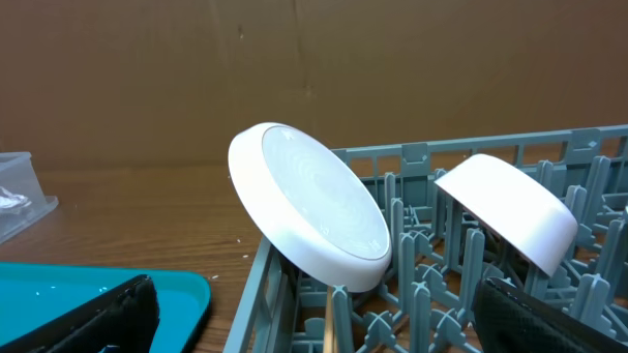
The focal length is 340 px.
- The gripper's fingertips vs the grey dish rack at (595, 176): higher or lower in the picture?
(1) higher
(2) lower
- 2
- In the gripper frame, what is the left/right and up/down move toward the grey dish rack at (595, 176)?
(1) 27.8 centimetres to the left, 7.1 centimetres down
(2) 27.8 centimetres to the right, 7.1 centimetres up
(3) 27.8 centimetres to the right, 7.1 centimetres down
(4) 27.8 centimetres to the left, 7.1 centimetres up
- 3
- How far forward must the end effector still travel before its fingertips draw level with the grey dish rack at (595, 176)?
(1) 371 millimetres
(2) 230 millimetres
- 2
